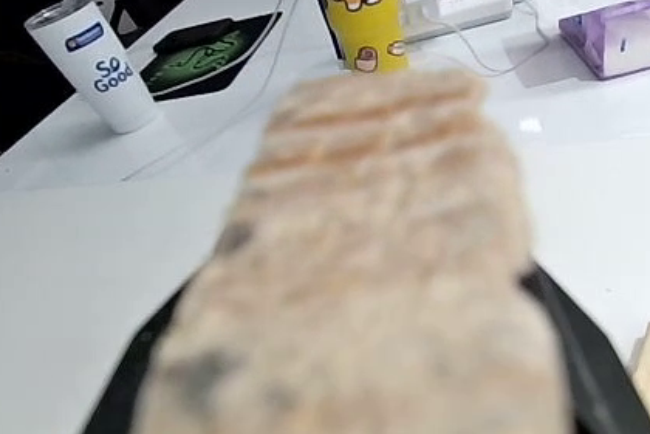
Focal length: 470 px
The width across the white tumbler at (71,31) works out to 3.0 inches.
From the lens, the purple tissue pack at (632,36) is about 16.5 inches away.
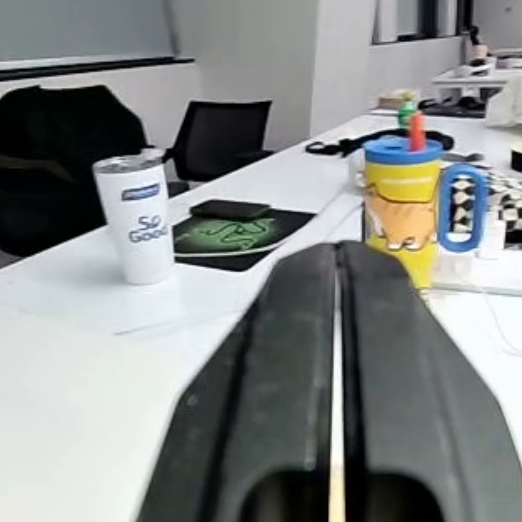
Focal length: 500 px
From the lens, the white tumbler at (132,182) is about 26.0 inches away.
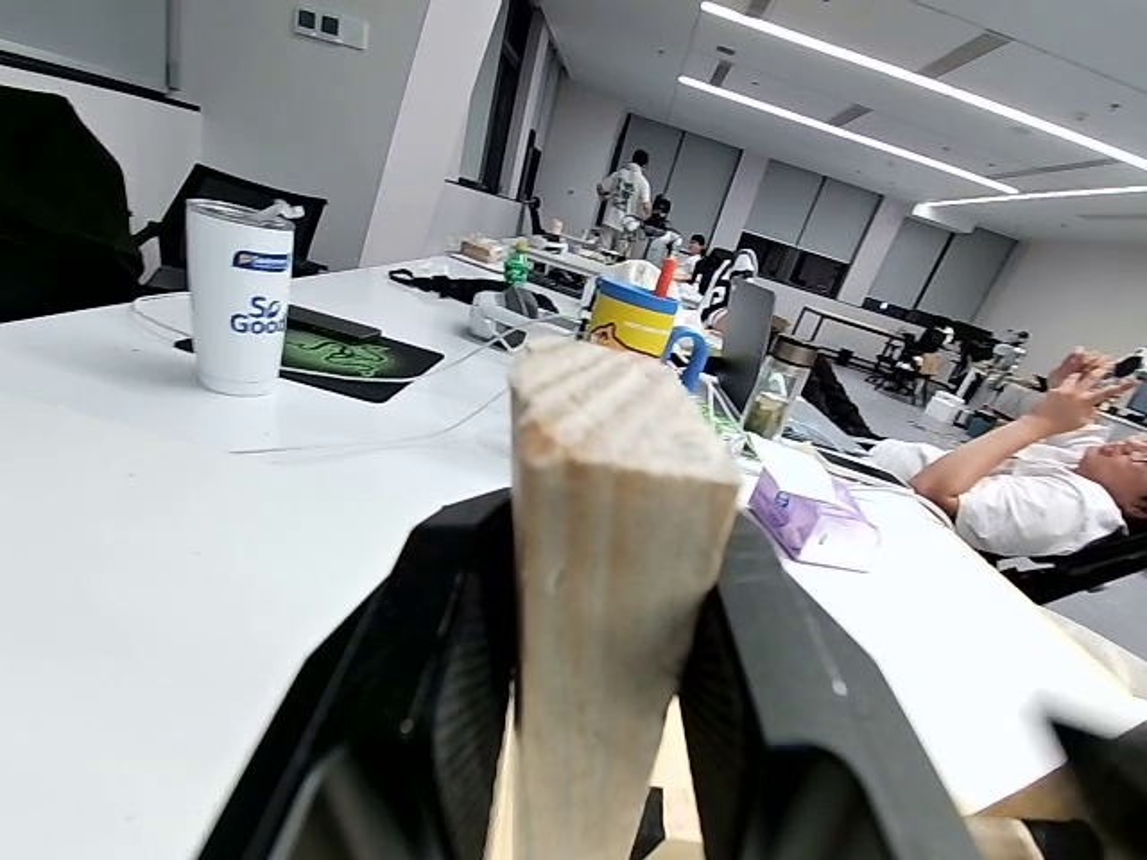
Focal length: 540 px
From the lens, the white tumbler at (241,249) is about 19.1 inches away.
